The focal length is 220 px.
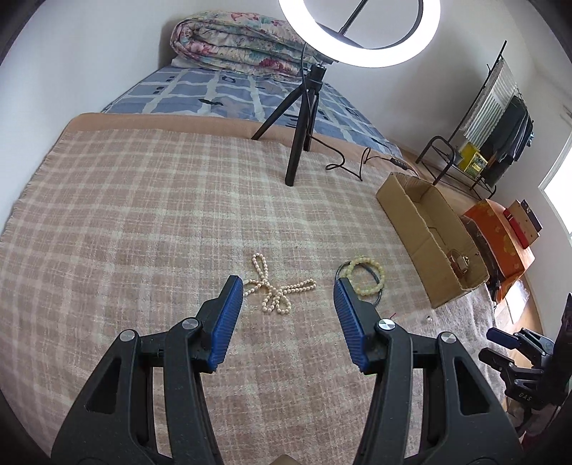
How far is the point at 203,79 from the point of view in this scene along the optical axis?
2.134 ft

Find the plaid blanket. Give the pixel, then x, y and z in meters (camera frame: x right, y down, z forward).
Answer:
[136, 215], at (-0.181, -0.013, 0.221)

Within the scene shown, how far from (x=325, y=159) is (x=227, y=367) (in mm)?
408

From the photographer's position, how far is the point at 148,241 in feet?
0.679

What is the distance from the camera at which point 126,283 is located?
17.0 cm

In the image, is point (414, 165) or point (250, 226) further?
point (414, 165)

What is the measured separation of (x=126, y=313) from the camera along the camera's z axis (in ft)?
0.501

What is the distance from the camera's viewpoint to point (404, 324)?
0.796 ft

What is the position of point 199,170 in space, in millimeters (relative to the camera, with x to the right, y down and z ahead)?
(-131, -83, 305)

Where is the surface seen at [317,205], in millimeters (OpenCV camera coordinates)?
(47, -31, 335)

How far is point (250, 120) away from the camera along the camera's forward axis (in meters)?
0.461

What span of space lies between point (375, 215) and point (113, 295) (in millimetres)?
403

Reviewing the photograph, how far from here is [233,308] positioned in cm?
9.7

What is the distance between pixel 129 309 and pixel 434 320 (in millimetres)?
393

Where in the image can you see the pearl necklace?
(275, 292)

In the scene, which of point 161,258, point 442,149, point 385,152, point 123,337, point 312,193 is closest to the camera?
point 123,337

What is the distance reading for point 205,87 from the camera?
1.933 feet

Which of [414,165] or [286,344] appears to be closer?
[286,344]

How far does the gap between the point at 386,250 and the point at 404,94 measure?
1.823m
